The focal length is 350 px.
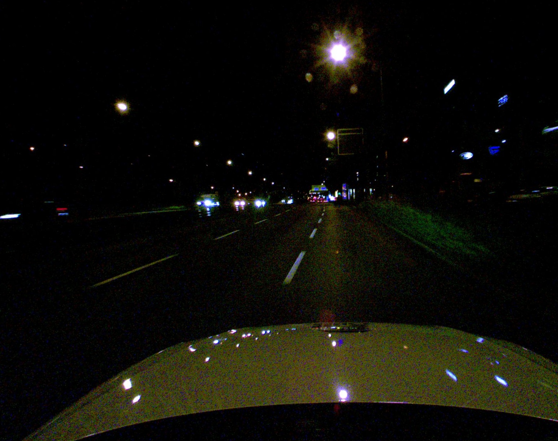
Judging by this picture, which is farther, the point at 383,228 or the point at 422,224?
the point at 383,228

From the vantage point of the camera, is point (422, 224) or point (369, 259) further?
point (422, 224)

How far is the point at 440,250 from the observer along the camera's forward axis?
25.6 feet

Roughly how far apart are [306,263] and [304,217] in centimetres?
1529

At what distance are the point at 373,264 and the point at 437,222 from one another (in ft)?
11.3

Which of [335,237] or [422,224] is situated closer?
[422,224]

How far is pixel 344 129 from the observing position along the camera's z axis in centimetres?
3165

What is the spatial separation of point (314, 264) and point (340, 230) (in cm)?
673

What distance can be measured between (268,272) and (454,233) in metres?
4.48

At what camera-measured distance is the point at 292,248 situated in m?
9.85

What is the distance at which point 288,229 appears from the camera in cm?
1495

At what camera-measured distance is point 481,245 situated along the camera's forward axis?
6.08 metres

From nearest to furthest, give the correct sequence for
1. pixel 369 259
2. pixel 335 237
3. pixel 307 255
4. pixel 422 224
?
1. pixel 369 259
2. pixel 307 255
3. pixel 422 224
4. pixel 335 237

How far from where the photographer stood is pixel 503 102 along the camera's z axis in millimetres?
5845

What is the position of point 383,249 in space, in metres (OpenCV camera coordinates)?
(2.75, 0.76, 9.02)

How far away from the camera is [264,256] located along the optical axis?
8.72m

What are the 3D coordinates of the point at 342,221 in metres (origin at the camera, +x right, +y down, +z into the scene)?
(3.33, 0.11, 18.25)

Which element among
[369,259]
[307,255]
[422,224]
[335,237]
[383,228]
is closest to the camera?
[369,259]

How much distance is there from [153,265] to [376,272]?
476cm

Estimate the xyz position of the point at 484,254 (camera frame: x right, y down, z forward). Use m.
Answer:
(3.84, 0.65, 6.15)

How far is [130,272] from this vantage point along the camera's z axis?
7.52m

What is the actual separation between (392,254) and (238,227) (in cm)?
926

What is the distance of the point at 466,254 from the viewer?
685 centimetres
